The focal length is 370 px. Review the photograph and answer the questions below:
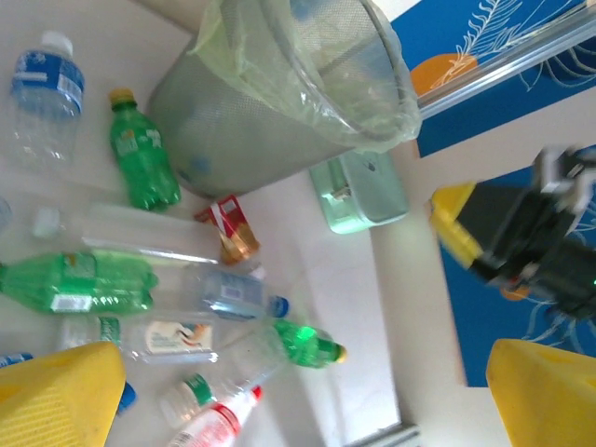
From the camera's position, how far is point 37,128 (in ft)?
1.31

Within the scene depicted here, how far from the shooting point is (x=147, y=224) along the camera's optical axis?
0.43 meters

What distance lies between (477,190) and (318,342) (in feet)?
1.19

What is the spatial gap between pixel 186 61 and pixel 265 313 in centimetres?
33.8

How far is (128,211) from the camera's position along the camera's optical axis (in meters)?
0.41

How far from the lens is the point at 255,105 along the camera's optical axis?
0.38m

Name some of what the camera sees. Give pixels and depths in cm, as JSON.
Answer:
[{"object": "bin", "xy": [279, 93], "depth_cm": 34.5}]

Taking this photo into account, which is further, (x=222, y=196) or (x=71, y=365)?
(x=222, y=196)

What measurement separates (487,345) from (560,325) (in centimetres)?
13.4

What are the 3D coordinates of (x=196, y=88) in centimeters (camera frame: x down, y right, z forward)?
(-15.5, -11.8, 41.8)

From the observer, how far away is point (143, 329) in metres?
0.38

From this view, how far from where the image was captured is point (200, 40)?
0.39 metres

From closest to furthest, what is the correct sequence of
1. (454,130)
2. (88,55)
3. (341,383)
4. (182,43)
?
1. (88,55)
2. (182,43)
3. (341,383)
4. (454,130)

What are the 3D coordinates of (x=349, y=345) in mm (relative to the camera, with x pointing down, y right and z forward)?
(237, 99, 705)

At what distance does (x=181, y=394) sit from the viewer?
1.362 ft

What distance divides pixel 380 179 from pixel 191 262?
486 mm

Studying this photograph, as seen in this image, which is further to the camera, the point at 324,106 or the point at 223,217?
the point at 223,217

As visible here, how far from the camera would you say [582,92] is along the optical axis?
0.69 metres
